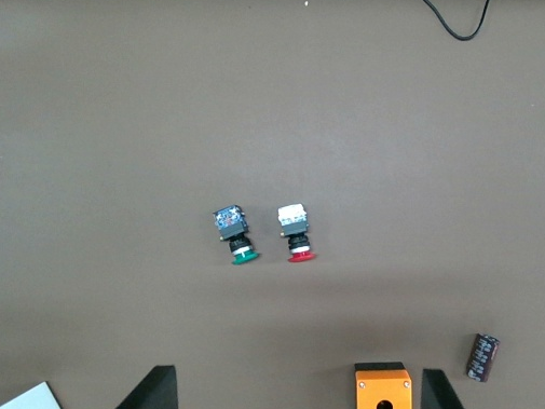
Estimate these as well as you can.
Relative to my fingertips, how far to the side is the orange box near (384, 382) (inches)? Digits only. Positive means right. +3.3
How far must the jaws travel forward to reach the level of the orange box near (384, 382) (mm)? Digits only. 363
